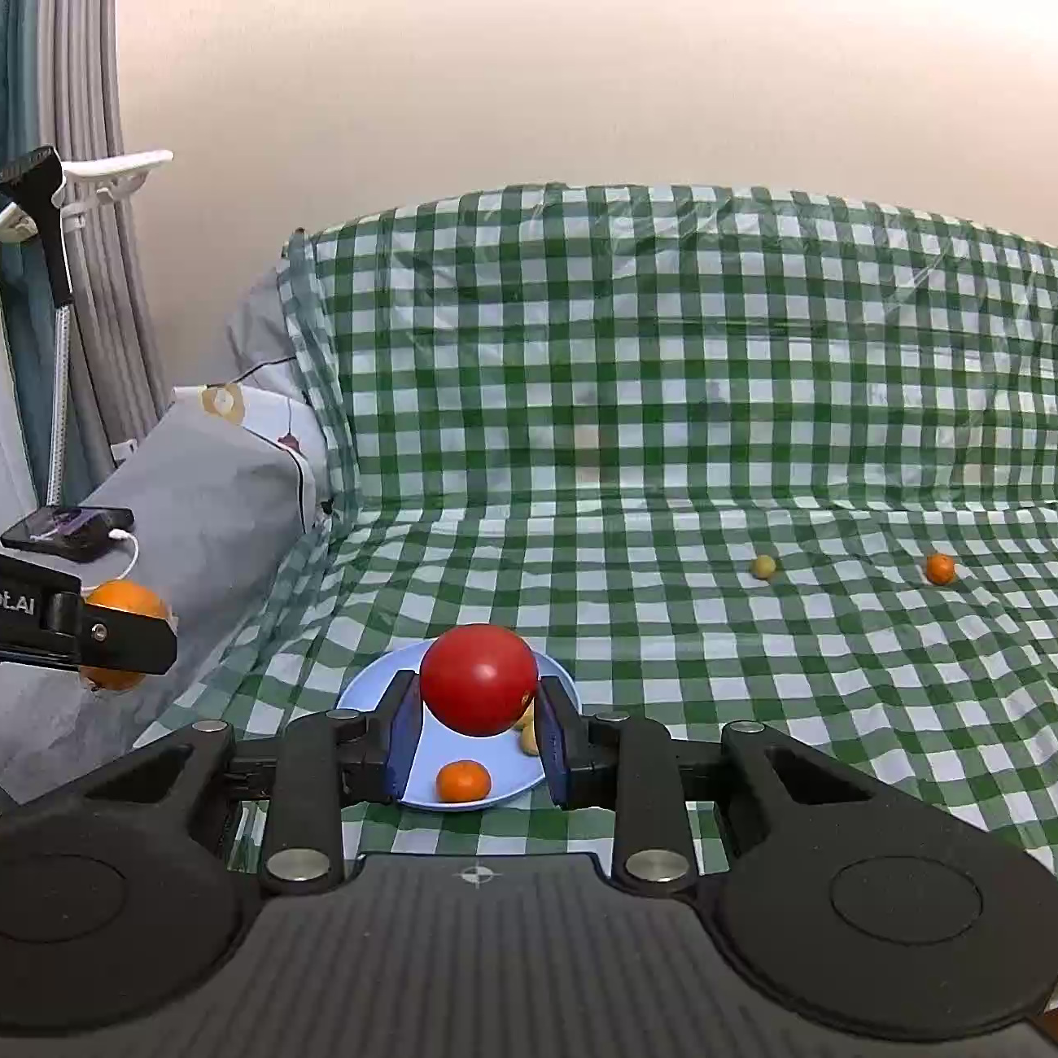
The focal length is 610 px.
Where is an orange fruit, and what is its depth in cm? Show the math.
Position in the image: (464, 780)
Edge pixels: (436, 781), (491, 781)
Apparent size = 491 - 436 = 55 px
Physical size: about 3.8 cm
Distance = focal length * physical size / apparent size = 610 * 3.8 / 55 = 42.1 cm
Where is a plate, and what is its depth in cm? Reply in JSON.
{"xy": [513, 773], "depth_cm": 42.9}
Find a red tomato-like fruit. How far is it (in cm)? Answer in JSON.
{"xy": [477, 674], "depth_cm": 13.6}
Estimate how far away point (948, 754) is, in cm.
36.4
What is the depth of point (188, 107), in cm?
82.8
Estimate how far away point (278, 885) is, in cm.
5.4
